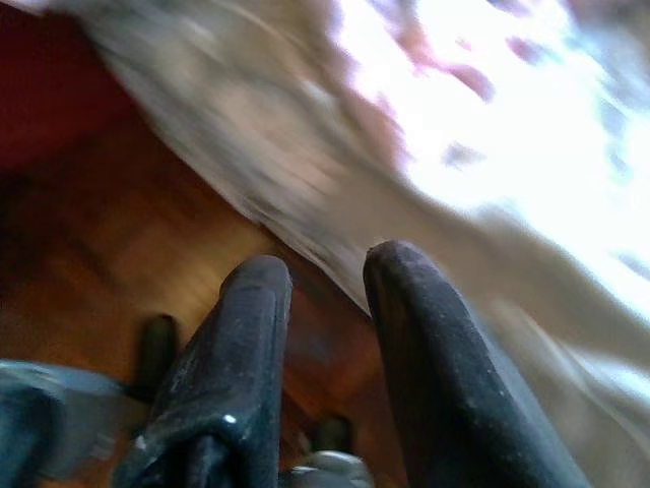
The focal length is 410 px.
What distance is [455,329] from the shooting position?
0.06 meters

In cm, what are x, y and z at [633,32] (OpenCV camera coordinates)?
(19.7, -13.2, 25.4)

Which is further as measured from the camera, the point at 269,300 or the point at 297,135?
the point at 297,135

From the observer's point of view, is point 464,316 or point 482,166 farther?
point 482,166

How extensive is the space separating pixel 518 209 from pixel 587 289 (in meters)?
0.06

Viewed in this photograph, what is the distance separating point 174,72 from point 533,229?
28.6 cm

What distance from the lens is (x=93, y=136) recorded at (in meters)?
0.89

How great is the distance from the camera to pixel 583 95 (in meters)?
0.25

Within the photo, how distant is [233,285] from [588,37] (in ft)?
0.97

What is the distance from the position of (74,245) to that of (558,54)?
3.071 ft

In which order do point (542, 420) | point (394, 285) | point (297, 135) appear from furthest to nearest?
point (297, 135), point (394, 285), point (542, 420)

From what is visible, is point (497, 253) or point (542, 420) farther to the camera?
point (497, 253)

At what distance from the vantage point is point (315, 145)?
283 millimetres

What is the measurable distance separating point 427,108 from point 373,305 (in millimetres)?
181

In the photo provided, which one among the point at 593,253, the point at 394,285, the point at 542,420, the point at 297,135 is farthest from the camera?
the point at 297,135

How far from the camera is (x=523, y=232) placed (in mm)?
245

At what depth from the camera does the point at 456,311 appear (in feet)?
0.22

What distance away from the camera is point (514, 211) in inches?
9.58

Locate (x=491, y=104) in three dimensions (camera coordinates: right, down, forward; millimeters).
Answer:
(102, -82, 241)

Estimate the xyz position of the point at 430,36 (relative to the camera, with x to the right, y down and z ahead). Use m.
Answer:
(0.065, -0.123, 0.242)

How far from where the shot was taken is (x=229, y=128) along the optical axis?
0.32 metres

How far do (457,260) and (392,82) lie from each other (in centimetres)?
12.2

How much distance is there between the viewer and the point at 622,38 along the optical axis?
0.26 metres
